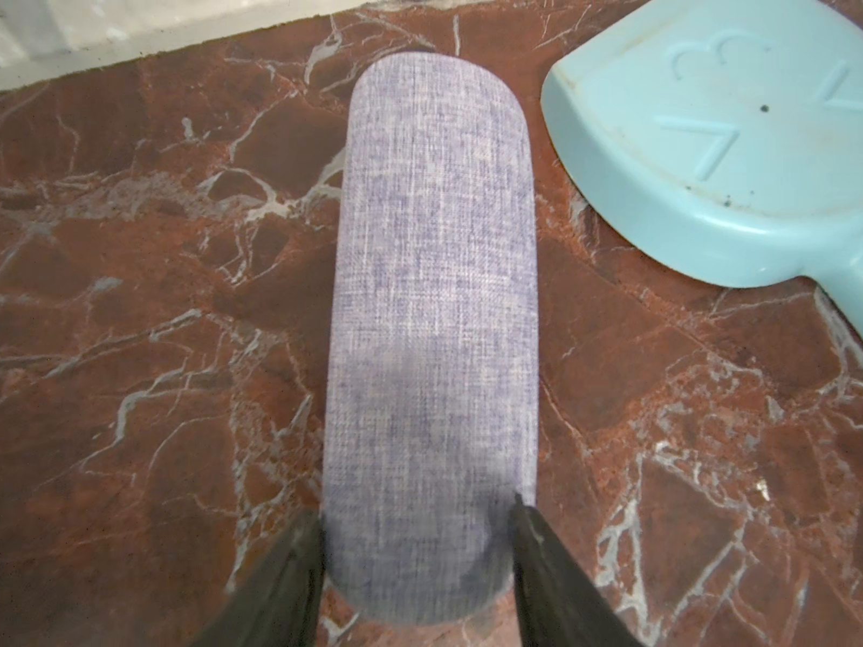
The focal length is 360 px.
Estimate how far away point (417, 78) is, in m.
0.11
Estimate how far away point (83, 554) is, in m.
0.11
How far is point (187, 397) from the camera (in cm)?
12.5
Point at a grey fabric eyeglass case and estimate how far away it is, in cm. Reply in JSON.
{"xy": [431, 414], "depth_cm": 9.2}
